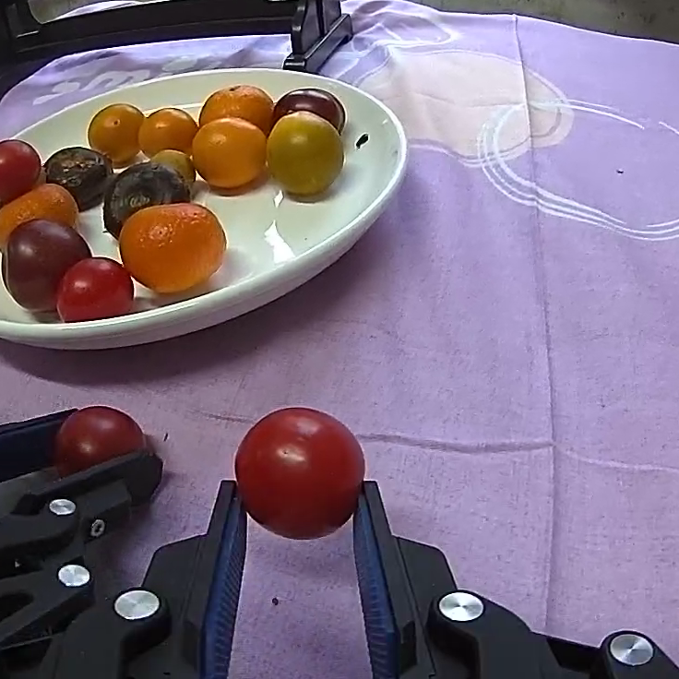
<question>For someone opposite the camera, to bring the red tomato @ (299, 466) closer to the orange @ (171, 249), should I say move it to your left or right?</question>
<answer>right</answer>
<question>Drawing a vertical divider line midway between the red tomato @ (299, 466) and the orange @ (171, 249), which side of it is the red tomato @ (299, 466) on, left or right?</question>
<answer>right</answer>
<question>Towing the red tomato @ (299, 466) and the orange @ (171, 249) away from the lens together, is the orange @ (171, 249) the trailing one?</question>
<answer>no</answer>
<question>If a printer prints this photo starting from its top edge, which of the yellow-brown round fruit @ (304, 149) or the red tomato @ (299, 466) gets printed first?</question>
<answer>the yellow-brown round fruit</answer>
<question>To focus on the orange @ (171, 249) instead of the red tomato @ (299, 466), should a photographer set the lens farther or nearer?</question>
<answer>farther</answer>
